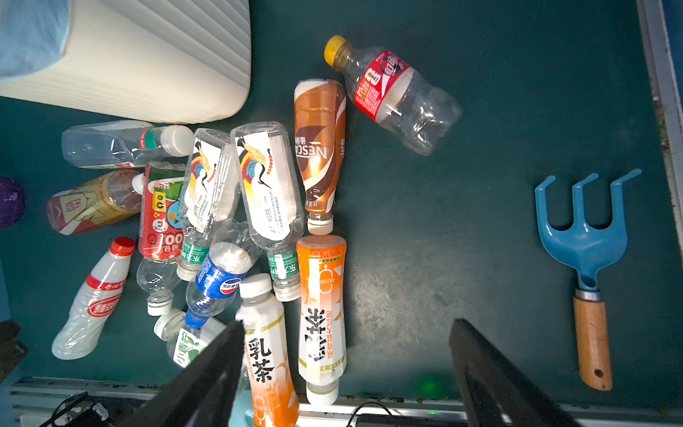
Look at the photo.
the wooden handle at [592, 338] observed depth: 23 centimetres.
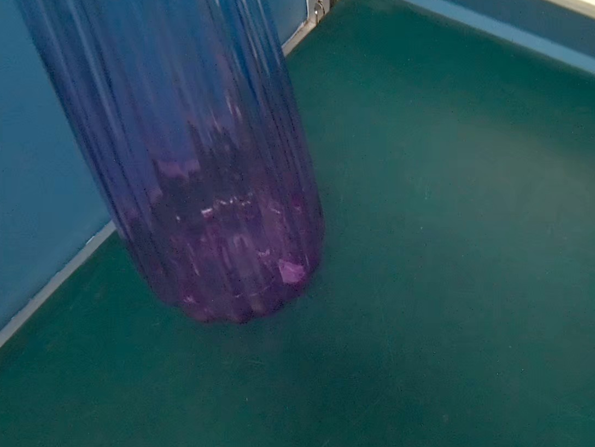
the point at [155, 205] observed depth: 16 centimetres.
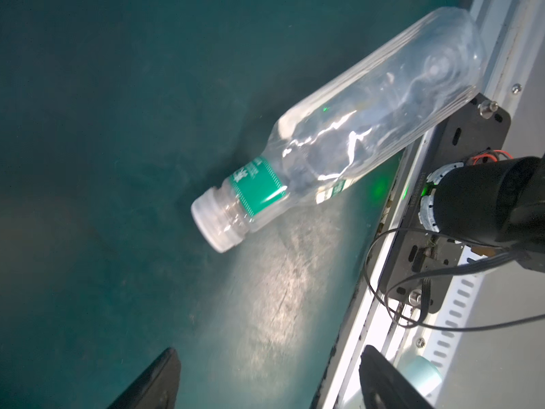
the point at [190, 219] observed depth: 18 centimetres.
